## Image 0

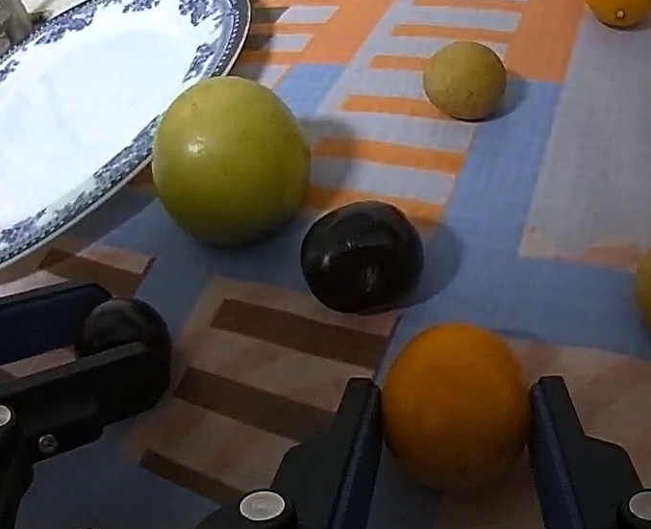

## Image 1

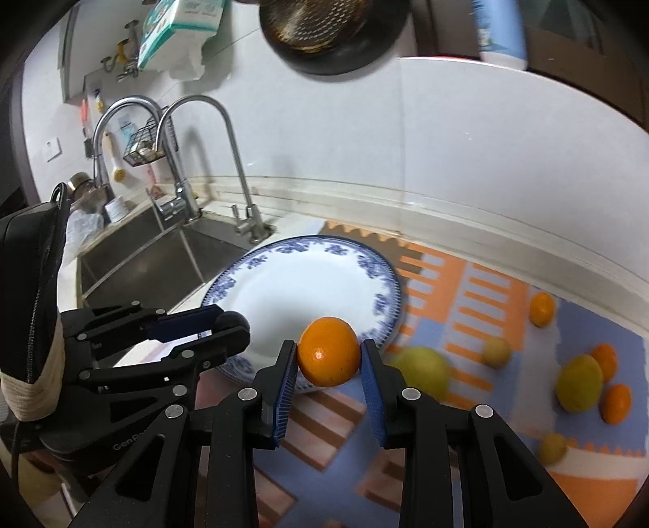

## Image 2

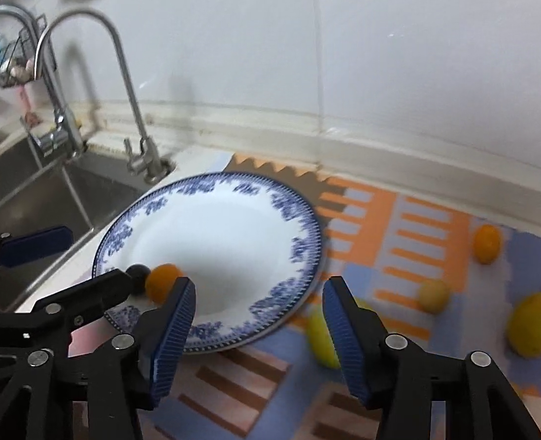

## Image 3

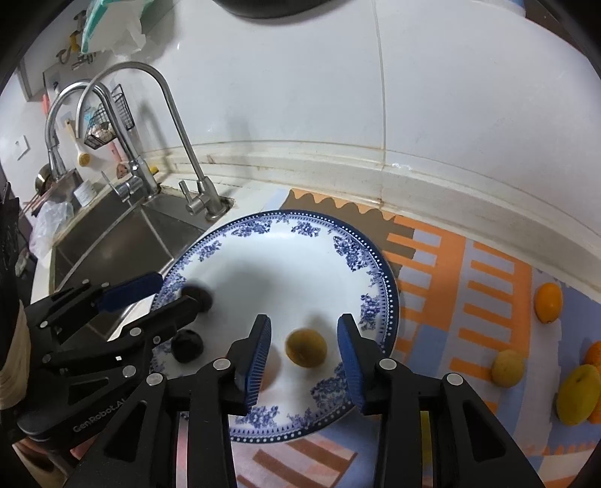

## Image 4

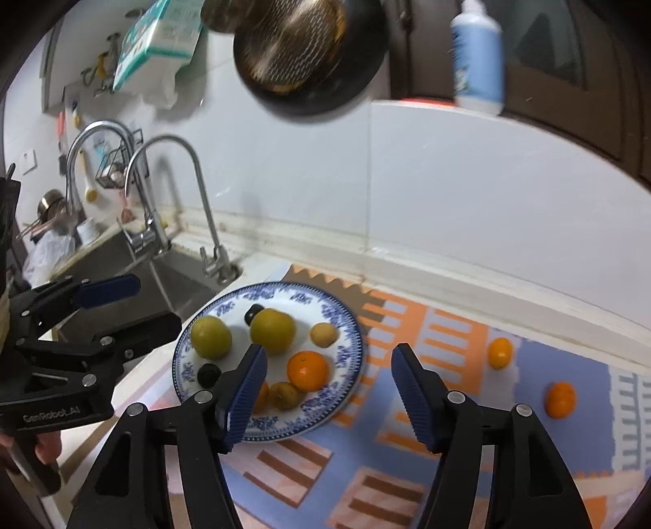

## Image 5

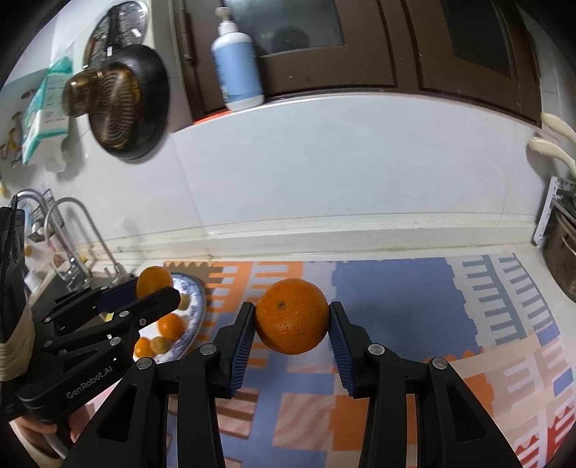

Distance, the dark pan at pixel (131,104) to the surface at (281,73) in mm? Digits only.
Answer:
244
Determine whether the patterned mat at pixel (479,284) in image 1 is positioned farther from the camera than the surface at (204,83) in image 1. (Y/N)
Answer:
N.
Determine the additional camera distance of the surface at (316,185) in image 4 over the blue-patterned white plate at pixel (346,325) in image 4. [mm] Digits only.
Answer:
59
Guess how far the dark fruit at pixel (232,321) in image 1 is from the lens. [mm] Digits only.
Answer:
164
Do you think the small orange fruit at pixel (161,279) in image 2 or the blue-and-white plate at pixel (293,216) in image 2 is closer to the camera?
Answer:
small orange fruit
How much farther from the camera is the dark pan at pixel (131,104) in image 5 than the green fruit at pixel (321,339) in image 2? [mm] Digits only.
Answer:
45
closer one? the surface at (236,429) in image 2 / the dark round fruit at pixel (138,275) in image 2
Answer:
surface at (236,429) in image 2
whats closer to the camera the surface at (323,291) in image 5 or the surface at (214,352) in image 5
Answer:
surface at (214,352) in image 5
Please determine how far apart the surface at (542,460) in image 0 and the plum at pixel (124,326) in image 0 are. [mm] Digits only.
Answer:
107
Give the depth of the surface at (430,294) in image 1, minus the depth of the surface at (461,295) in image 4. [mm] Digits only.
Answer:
-51
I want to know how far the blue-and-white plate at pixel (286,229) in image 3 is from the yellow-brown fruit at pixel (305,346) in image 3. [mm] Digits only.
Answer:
130
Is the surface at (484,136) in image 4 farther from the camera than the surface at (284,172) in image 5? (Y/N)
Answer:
N.
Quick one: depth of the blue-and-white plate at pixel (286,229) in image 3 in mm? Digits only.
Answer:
236
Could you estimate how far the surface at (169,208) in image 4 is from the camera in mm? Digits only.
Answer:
578
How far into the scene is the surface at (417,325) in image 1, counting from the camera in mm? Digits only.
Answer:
223
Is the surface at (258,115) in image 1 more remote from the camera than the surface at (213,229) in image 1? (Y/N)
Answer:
N.
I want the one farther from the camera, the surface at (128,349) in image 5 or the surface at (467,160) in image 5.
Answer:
surface at (467,160) in image 5
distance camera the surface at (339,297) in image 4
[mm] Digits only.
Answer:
333
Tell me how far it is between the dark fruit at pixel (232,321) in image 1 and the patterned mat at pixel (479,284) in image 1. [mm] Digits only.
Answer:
254
